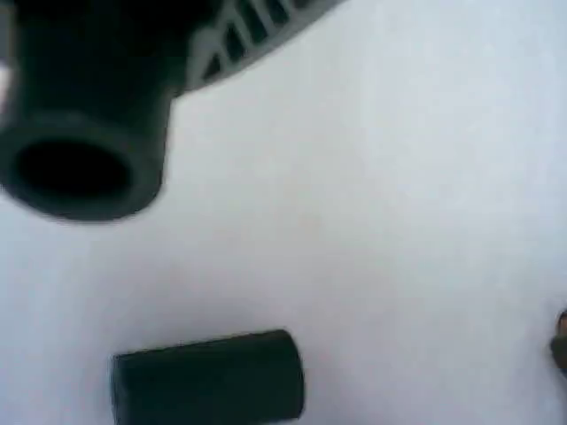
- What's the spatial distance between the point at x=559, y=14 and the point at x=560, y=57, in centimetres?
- 1.8 centimetres.
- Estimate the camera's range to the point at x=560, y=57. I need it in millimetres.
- 172 millimetres.
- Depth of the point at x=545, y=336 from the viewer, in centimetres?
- 18.7 centimetres.
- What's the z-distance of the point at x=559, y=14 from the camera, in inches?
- 6.7 inches.
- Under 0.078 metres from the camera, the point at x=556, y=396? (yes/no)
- No.
